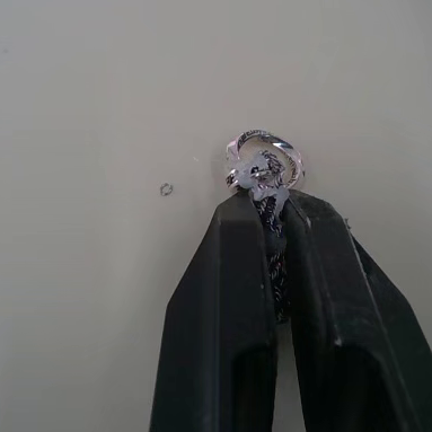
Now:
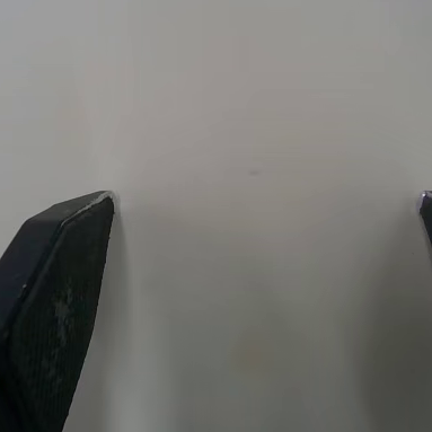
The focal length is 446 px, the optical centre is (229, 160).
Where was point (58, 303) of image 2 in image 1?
on the gripper
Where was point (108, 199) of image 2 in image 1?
moved
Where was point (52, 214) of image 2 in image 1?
on the gripper
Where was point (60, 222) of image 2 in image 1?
on the gripper
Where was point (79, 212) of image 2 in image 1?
on the gripper
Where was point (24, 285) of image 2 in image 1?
on the gripper
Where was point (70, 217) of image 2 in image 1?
on the gripper
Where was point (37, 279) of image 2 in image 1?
on the gripper
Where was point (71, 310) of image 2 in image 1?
on the gripper
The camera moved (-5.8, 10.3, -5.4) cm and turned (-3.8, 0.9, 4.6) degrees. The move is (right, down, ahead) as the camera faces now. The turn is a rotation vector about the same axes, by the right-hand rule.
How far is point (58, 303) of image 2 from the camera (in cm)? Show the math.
Same point in image 1: it moves with the camera, so can't triangulate
Estimated depth: about 6.8 cm
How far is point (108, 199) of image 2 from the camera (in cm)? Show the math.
Same point in image 1: it moved, so can't triangulate
Estimated depth: about 10.0 cm
